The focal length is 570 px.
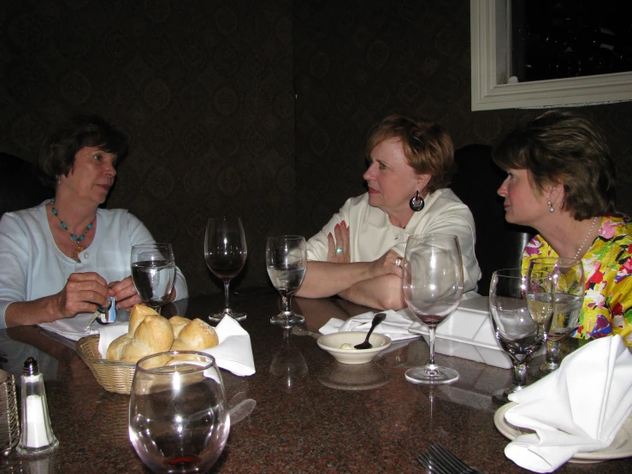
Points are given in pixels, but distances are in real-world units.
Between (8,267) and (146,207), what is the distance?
4.39 ft

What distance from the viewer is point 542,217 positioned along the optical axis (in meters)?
1.94

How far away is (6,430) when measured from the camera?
746mm

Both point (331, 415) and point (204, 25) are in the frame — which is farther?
point (204, 25)

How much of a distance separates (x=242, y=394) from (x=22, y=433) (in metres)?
0.32

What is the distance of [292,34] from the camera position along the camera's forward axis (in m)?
3.83

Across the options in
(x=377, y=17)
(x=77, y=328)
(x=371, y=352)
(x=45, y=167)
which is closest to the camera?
(x=371, y=352)

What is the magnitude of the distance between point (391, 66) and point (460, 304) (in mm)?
2337

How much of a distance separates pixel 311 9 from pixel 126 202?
1730 millimetres

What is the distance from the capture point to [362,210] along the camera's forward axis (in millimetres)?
2445

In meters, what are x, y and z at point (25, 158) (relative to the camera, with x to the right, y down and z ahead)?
(-1.40, -0.38, 2.73)

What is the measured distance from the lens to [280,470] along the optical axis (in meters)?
0.69

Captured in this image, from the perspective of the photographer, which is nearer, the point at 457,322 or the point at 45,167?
the point at 457,322

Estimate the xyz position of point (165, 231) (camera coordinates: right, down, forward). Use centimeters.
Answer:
(-88, -3, 331)

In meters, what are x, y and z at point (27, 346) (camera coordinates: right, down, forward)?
(-0.62, 0.24, 1.22)

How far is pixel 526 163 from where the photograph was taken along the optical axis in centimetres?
193

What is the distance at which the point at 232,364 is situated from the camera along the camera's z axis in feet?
3.14

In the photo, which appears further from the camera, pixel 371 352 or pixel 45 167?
pixel 45 167

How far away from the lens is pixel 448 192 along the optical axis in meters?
2.31

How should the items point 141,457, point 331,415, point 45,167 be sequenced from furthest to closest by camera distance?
1. point 45,167
2. point 331,415
3. point 141,457

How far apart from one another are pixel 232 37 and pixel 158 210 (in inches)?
46.1

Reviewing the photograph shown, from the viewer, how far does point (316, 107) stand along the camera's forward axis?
3.75m

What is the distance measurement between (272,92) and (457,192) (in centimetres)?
173
